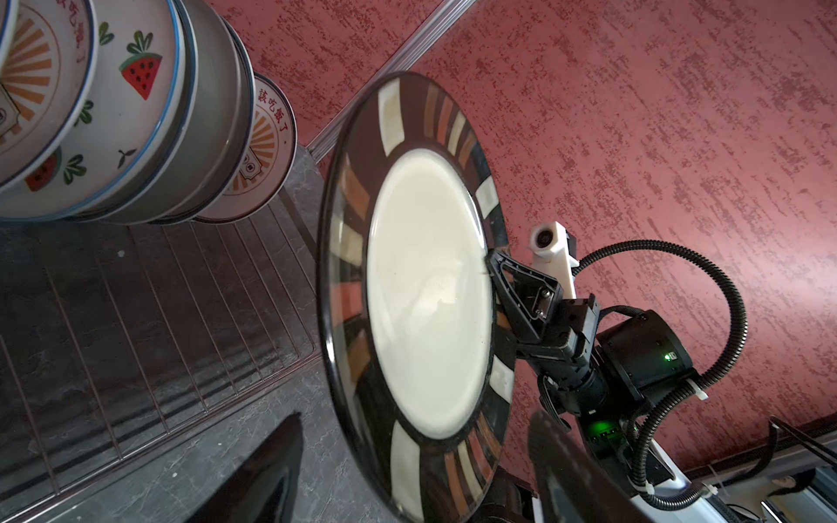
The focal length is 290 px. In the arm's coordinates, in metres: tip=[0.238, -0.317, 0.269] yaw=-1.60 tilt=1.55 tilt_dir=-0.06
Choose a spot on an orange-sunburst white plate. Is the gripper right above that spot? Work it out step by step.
Orange-sunburst white plate: pixel (257, 182)
Spot straight below the gripper: (378, 445)
Offset right in the image: about -0.118 m
Offset up in the image: about 0.291 m
Image right, in the arm's axes = (cos(yaw), sin(yaw)) = (cos(-1.60), sin(-1.60)) = (-0.029, -1.000)
Image up, in the arm's axes = (-sin(yaw), cos(yaw)) = (1.000, -0.029)
Move = offset right * image right + offset up * image up = -0.118 * (-0.029, -1.000) + 0.291 * (1.000, -0.029) = (0.294, 0.110) m
Goal = tip + move = (0.238, -0.317) + (0.294, 0.110) = (0.532, -0.207) m
Distance to move = sqrt(0.294^2 + 0.110^2) = 0.314 m
Lined up (within 0.02 m)? 0.314 >= 0.02, so no
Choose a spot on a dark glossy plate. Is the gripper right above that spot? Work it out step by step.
Dark glossy plate: pixel (428, 476)
Spot straight below the gripper: (378, 445)
Offset right in the image: about 0.043 m
Offset up in the image: about 0.011 m (measured in the arm's xy plane; from this camera angle, the point appears below the landing spot)
Image right, in the arm's axes = (cos(yaw), sin(yaw)) = (cos(-1.60), sin(-1.60)) = (-0.029, -1.000)
Image up, in the arm's axes = (-sin(yaw), cos(yaw)) = (1.000, -0.029)
Move = offset right * image right + offset up * image up = 0.043 * (-0.029, -1.000) + 0.011 * (1.000, -0.029) = (0.010, -0.043) m
Goal = tip + move = (0.238, -0.317) + (0.010, -0.043) = (0.248, -0.360) m
Distance to move = sqrt(0.010^2 + (-0.043)^2) = 0.044 m
Lined up (within 0.02 m)? 0.044 >= 0.02, so no
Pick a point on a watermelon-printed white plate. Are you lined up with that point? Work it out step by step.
Watermelon-printed white plate: pixel (114, 138)
Spot straight below the gripper: (378, 445)
Offset right in the image: about -0.185 m
Offset up in the image: about 0.168 m
Image right, in the arm's axes = (cos(yaw), sin(yaw)) = (cos(-1.60), sin(-1.60)) = (-0.029, -1.000)
Image up, in the arm's axes = (-sin(yaw), cos(yaw)) = (1.000, -0.029)
Move = offset right * image right + offset up * image up = -0.185 * (-0.029, -1.000) + 0.168 * (1.000, -0.029) = (0.173, 0.180) m
Goal = tip + move = (0.238, -0.317) + (0.173, 0.180) = (0.411, -0.137) m
Distance to move = sqrt(0.173^2 + 0.180^2) = 0.250 m
Lined up (within 0.02 m)? 0.250 >= 0.02, so no
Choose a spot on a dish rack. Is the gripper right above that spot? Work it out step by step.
Dish rack: pixel (158, 324)
Spot straight below the gripper: (378, 445)
Offset right in the image: about -0.083 m
Offset up in the image: about 0.163 m
Image right, in the arm's axes = (cos(yaw), sin(yaw)) = (cos(-1.60), sin(-1.60)) = (-0.029, -1.000)
Image up, in the arm's axes = (-sin(yaw), cos(yaw)) = (1.000, -0.029)
Move = offset right * image right + offset up * image up = -0.083 * (-0.029, -1.000) + 0.163 * (1.000, -0.029) = (0.165, 0.078) m
Goal = tip + move = (0.238, -0.317) + (0.165, 0.078) = (0.403, -0.239) m
Distance to move = sqrt(0.165^2 + 0.078^2) = 0.183 m
Lined up (within 0.02 m)? 0.183 >= 0.02, so no
